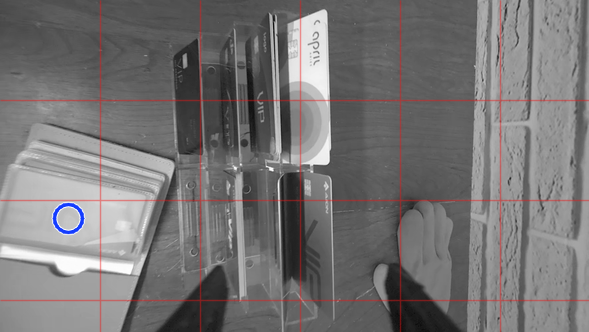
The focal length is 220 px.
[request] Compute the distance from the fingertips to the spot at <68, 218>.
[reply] Roughly 20.8 cm.
